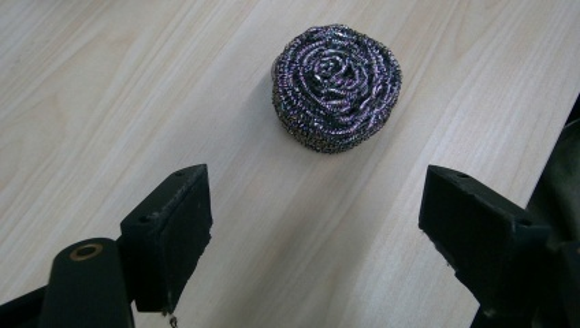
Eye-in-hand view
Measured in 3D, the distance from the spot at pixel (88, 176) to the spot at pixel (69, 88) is 5.5 centimetres.
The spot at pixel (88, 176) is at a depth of 15.9 centimetres.
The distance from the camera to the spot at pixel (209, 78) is 17.0 centimetres.
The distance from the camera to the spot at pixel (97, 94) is 16.8 centimetres.
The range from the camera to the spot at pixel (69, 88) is 16.9 centimetres.
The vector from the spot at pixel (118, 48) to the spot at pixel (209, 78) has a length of 5.9 centimetres.
